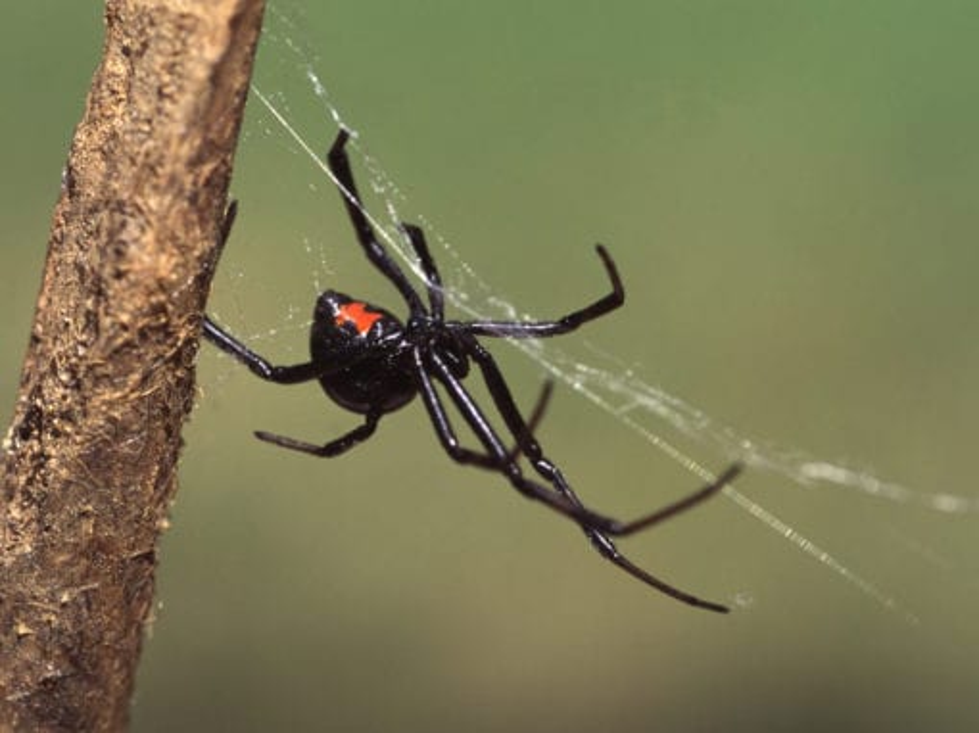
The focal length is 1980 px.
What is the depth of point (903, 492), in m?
0.173
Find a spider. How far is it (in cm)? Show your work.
Location: (434, 369)
Edge pixels: (223, 227), (726, 611)
Apparent size = √((726 − 223)² + (611 − 227)²) = 633 px
Actual size ≈ 4.1 cm
Depth = focal length × actual size / apparent size = 1980 × 4.1 / 633 = 12.8 cm
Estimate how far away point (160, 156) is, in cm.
9.8
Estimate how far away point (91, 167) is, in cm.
10.1
